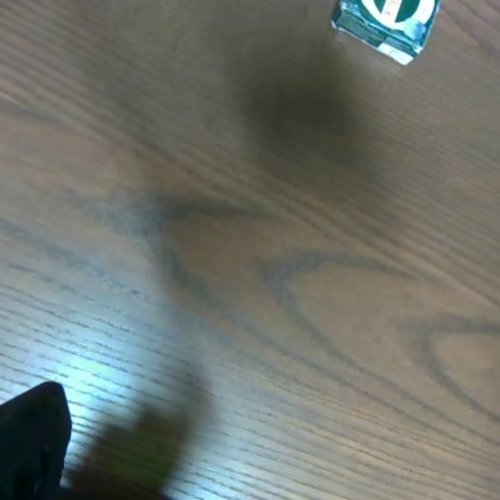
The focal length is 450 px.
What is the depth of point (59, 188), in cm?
25.7
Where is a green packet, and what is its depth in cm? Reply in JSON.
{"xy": [388, 22], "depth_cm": 29.0}
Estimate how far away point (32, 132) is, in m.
0.26
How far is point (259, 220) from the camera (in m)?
0.29
